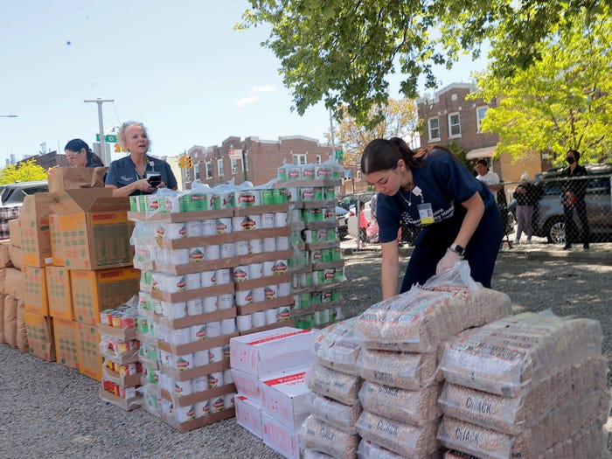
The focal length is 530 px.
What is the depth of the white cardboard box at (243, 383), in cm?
370.9
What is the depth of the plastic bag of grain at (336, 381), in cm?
270.5
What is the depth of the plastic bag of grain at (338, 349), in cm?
275.2
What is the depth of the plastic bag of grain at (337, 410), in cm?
267.6
